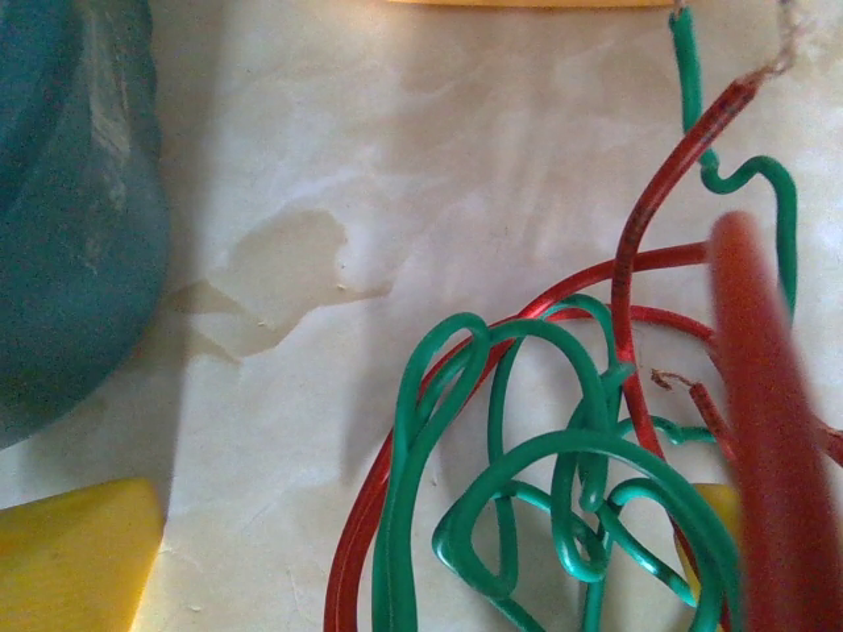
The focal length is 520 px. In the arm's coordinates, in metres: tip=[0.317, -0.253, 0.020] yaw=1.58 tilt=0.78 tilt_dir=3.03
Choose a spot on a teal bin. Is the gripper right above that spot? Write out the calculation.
Teal bin: pixel (83, 207)
Spot straight below the gripper: (417, 509)
Error right in the picture ≈ -0.048 m
Error up in the picture ≈ 0.036 m
Picture right, in the arm's axes = (cos(yaw), sin(yaw)) = (cos(1.58), sin(1.58)) = (-0.009, 1.000)
Picture up, in the arm's axes = (-sin(yaw), cos(yaw)) = (-1.000, -0.009)
Move = error right · picture right + error up · picture up = -0.048 · (-0.009, 1.000) + 0.036 · (-1.000, -0.009) = (-0.036, -0.048) m
New position = tip + move = (0.317, -0.253) + (-0.036, -0.048) = (0.281, -0.301) m
Distance to move = √((-0.036)² + (-0.048)²) = 0.060 m
Lined up (within 0.02 m)? 0.060 ≥ 0.02, so no
